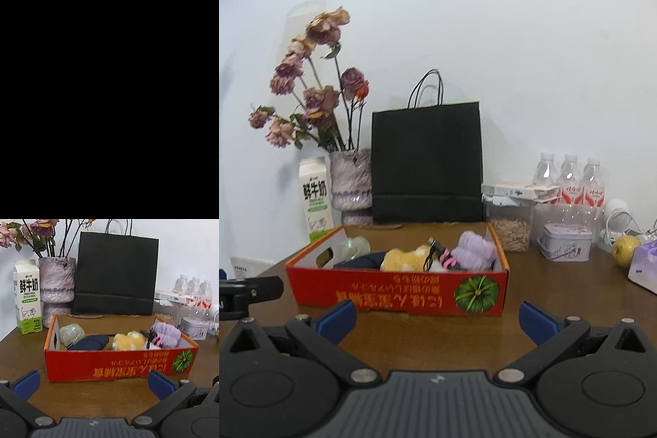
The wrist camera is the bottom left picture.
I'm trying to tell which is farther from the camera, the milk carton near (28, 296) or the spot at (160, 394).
milk carton near (28, 296)
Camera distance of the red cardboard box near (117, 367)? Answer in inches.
12.2
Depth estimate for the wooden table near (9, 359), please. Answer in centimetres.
34.5
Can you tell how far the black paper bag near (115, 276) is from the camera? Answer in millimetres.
510
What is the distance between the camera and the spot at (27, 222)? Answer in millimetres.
504
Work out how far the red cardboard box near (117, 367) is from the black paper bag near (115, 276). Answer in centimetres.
30.6
